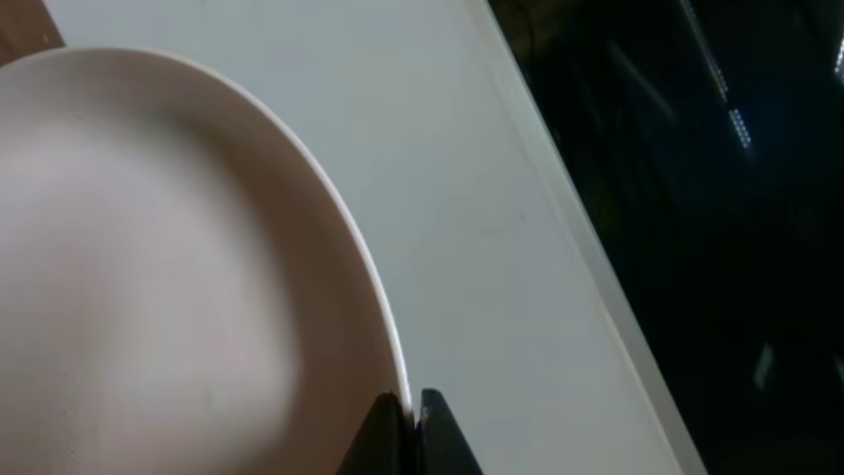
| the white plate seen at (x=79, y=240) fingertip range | 104 millimetres. |
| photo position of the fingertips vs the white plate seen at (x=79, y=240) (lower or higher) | Lower. |
